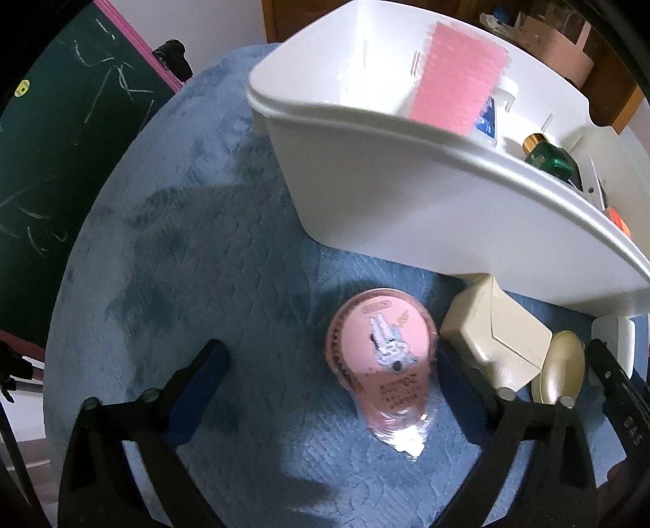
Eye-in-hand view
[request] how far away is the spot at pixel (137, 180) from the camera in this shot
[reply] approximately 14.7cm
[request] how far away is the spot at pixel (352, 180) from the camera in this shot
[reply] approximately 6.8cm
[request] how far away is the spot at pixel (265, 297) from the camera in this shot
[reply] approximately 11.6cm
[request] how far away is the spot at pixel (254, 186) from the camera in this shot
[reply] approximately 13.9cm
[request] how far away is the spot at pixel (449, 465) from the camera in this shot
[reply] approximately 8.5cm
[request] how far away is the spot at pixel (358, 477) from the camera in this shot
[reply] approximately 8.6cm
